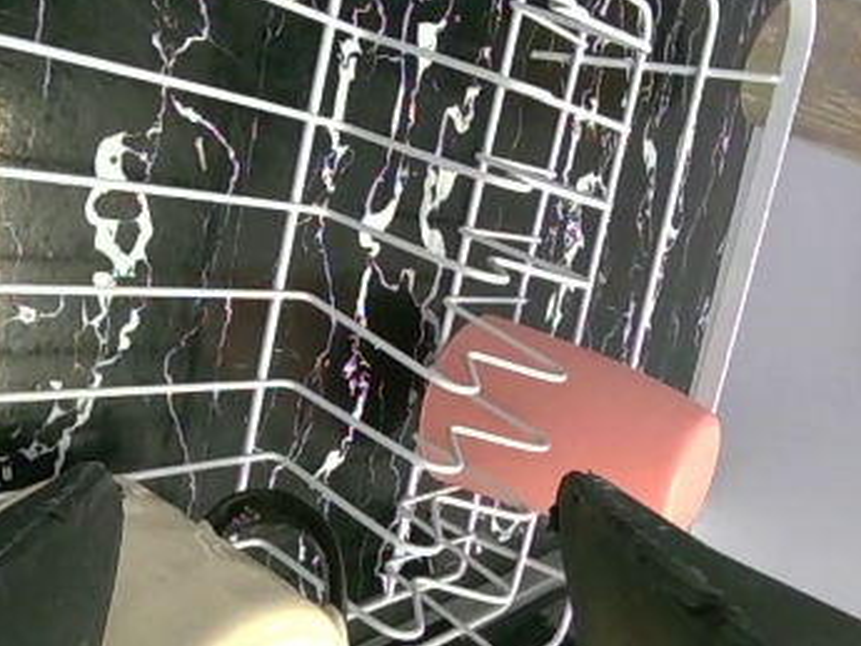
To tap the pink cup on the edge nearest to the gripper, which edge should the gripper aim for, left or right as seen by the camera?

left

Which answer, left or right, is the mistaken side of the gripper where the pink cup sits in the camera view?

left

